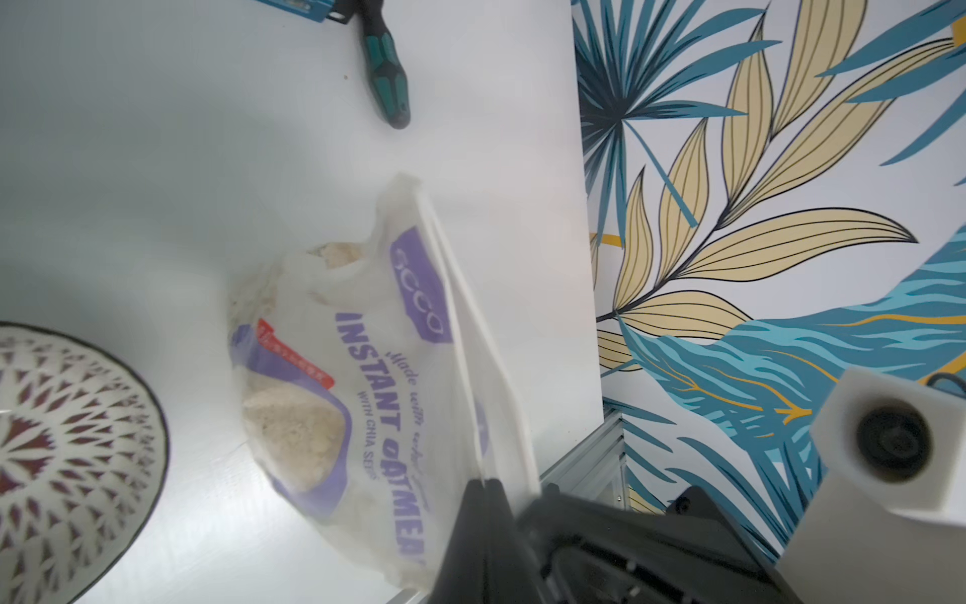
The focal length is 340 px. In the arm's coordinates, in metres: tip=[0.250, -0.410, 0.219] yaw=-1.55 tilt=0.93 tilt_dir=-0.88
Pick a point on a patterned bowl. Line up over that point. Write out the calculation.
Patterned bowl: at (82, 420)
Going straight down, the gripper lands at: (272, 389)
Error right in the image ≈ -0.084 m
Error up in the image ≈ 0.001 m
Image right, in the arm's axes = (cos(yaw), sin(yaw)) = (cos(-1.55), sin(-1.55)) = (0.021, -1.000)
Image up, in the arm's axes = (-sin(yaw), cos(yaw)) = (1.000, 0.021)
Move = error right × image right + error up × image up = -0.084 × (0.021, -1.000) + 0.001 × (1.000, 0.021) = (-0.001, 0.084) m
New position = tip + move = (0.250, -0.410) + (-0.001, 0.084) = (0.249, -0.326) m
Distance to move = √((-0.001)² + 0.084²) = 0.084 m
Lined up to begin with (within 0.02 m)? 0.084 ≥ 0.02, so no
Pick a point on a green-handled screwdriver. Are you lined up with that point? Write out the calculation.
Green-handled screwdriver: at (387, 74)
Going straight down, the gripper lands at: (272, 389)
Error right in the image ≈ 0.068 m
Error up in the image ≈ 0.231 m
Image right, in the arm's axes = (cos(yaw), sin(yaw)) = (cos(-1.55), sin(-1.55)) = (0.021, -1.000)
Image up, in the arm's axes = (-sin(yaw), cos(yaw)) = (1.000, 0.021)
Move = error right × image right + error up × image up = 0.068 × (0.021, -1.000) + 0.231 × (1.000, 0.021) = (0.232, -0.063) m
New position = tip + move = (0.250, -0.410) + (0.232, -0.063) = (0.482, -0.473) m
Distance to move = √(0.232² + (-0.063)²) = 0.240 m
Lined up (within 0.02 m)? 0.240 ≥ 0.02, so no
